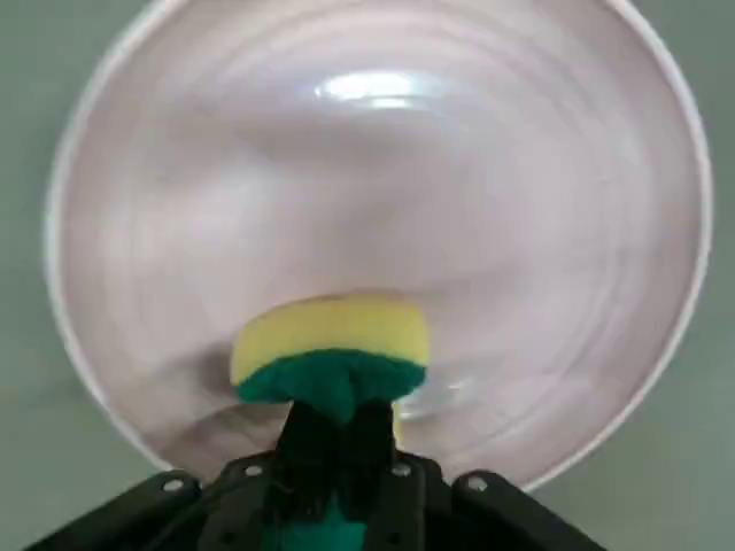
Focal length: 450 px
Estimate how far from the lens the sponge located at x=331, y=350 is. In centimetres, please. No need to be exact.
15
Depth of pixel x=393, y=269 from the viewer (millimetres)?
155
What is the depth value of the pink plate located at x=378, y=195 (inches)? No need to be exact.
6
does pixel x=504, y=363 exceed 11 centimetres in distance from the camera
yep
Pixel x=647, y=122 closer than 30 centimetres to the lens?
yep
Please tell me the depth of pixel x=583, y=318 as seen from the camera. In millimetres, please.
165
